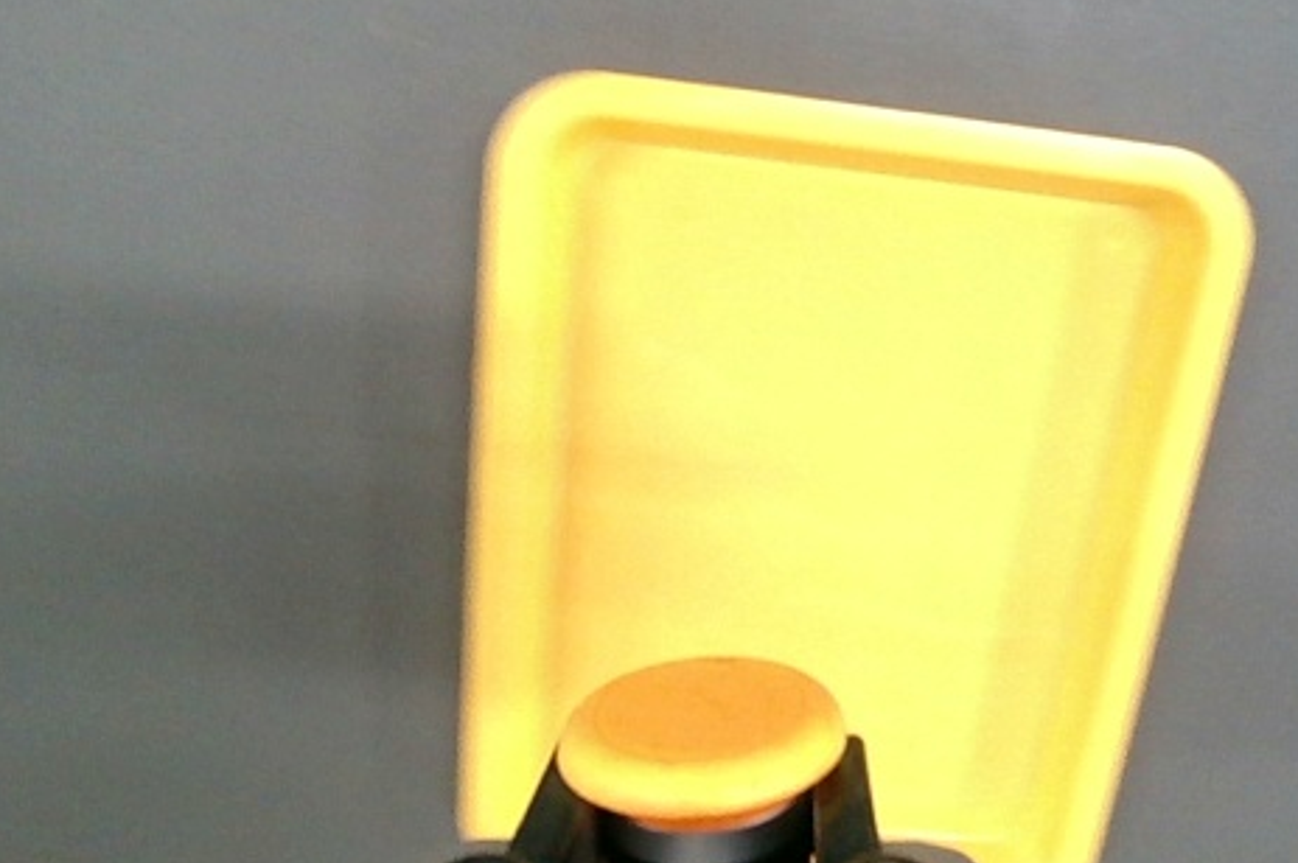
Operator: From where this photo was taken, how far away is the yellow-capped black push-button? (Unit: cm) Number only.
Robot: 14.2
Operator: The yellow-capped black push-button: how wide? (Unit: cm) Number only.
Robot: 3.8
